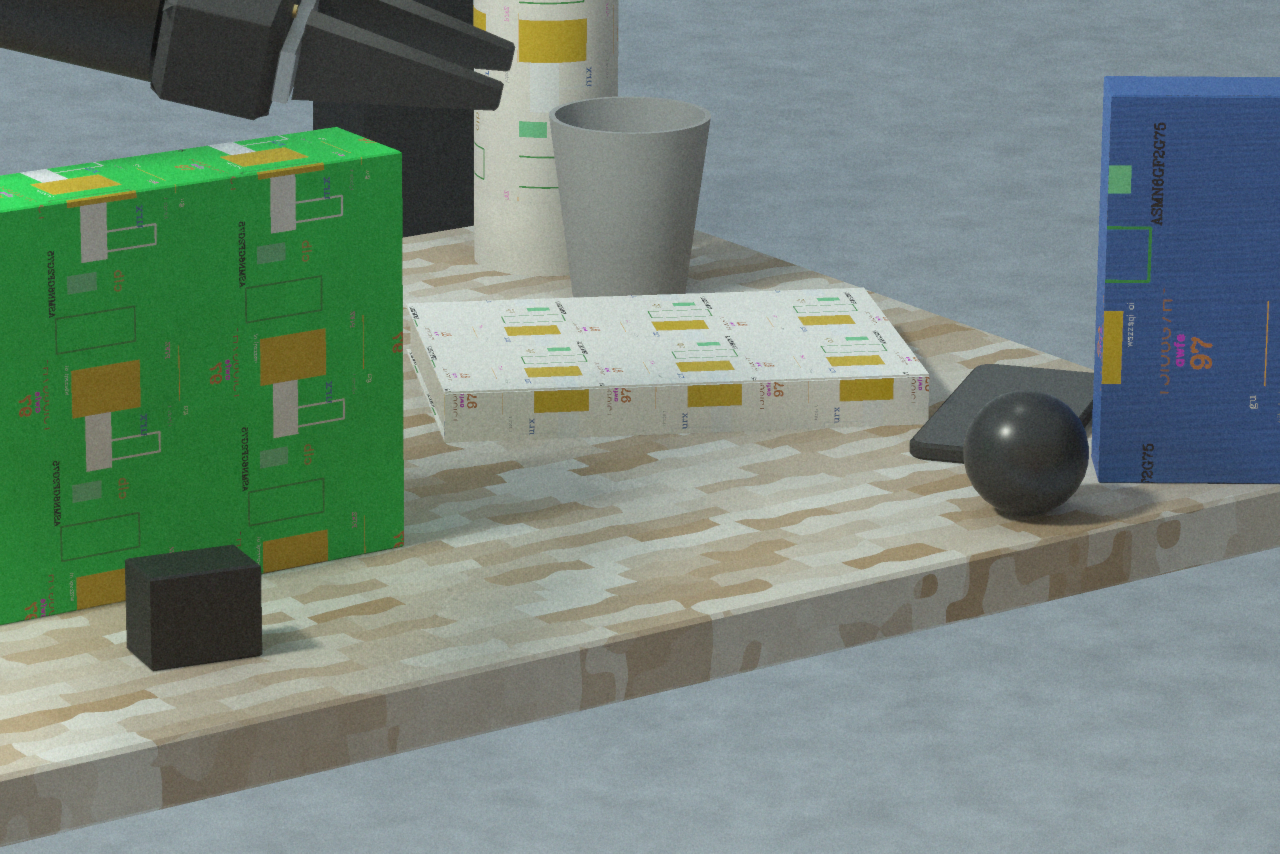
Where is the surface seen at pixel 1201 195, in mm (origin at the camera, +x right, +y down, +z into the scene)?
(255, -105, 2382)

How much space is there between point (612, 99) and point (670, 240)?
9.2cm

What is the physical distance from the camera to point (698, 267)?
2.786 m

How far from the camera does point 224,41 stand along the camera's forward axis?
187.3 centimetres

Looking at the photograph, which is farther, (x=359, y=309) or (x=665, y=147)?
(x=665, y=147)

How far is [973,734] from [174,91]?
2462mm

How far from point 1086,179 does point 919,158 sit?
0.211 m

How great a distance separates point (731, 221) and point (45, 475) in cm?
368.8

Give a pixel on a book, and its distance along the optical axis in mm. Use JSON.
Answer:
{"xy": [663, 365], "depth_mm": 2515}

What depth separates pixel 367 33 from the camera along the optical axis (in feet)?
6.218

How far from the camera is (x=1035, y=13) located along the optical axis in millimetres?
6937

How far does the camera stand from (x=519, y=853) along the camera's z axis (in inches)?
158.12

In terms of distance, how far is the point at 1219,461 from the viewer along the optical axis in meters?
2.418

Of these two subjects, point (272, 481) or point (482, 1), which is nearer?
point (272, 481)

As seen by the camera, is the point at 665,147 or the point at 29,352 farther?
the point at 665,147

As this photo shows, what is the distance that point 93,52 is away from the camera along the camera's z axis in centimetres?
189.8

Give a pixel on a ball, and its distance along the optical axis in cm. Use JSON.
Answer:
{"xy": [1026, 452], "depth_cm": 234.1}

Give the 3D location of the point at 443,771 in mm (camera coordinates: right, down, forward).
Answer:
(-157, 274, 4186)

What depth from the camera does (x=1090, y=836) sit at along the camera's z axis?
159.83 inches
